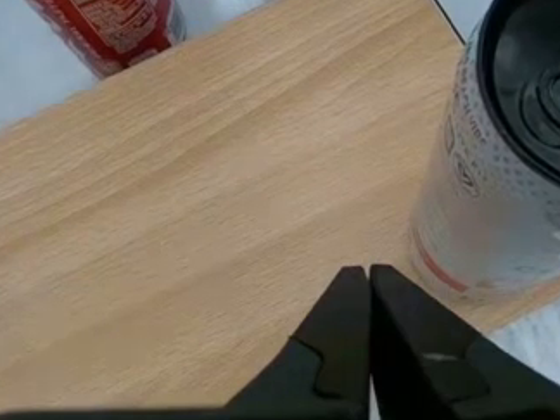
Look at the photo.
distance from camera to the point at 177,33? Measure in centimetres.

32.3 cm

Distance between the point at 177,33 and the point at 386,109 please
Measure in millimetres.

133 mm

